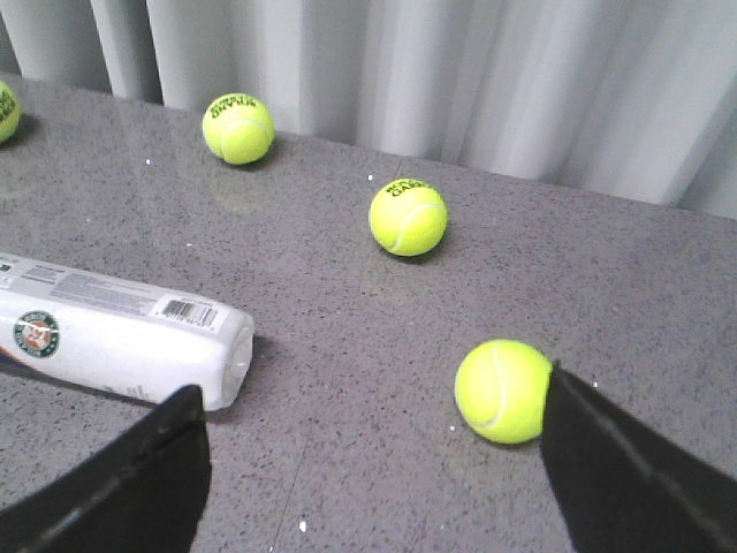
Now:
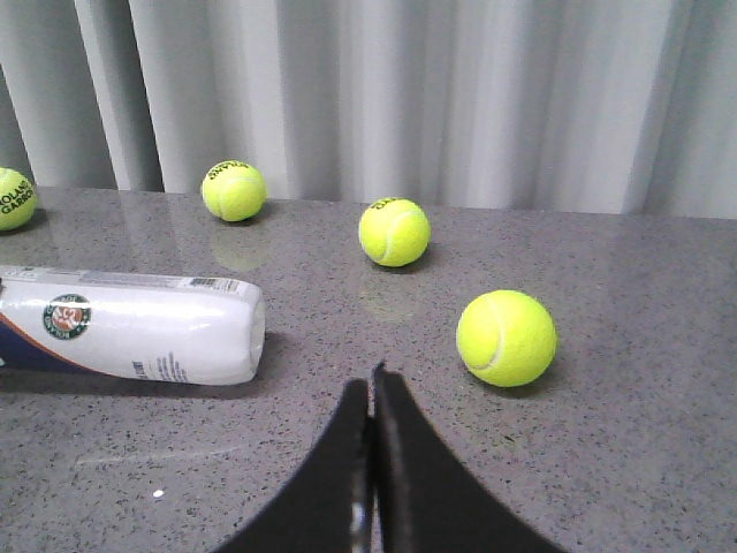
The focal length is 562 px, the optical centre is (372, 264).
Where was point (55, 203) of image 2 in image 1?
[43, 109]
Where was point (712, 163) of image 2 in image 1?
out of view
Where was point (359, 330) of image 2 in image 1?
[356, 338]
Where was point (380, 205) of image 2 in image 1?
[397, 192]
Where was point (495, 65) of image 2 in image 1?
[554, 23]
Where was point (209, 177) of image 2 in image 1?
[210, 114]
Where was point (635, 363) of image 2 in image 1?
hidden
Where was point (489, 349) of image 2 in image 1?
[487, 411]
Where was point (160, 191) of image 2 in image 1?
[158, 104]
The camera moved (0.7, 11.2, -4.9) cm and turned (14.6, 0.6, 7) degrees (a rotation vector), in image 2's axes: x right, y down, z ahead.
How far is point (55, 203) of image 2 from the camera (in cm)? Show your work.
Same point in image 1: (43, 109)
Lens distortion: small
With the camera's turn undone = (43, 109) rotated by (-14.6, -0.6, -7) degrees = (37, 295)
Parallax in y = 295 - 203 = 92 px
Pixels from centre = 295 - 264 = 31 px
Depth = (focal length * move down - pixels from centre * move ahead) / parallax = (562 * 11.2 - 31 * (-4.9)) / 92 = (6294.4 - (-151.9)) / 92 = 6446.3 / 92 = 70.1 cm
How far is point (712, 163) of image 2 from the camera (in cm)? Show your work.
Same point in image 1: out of view, so can't triangulate
Depth ≈ 62.5 cm
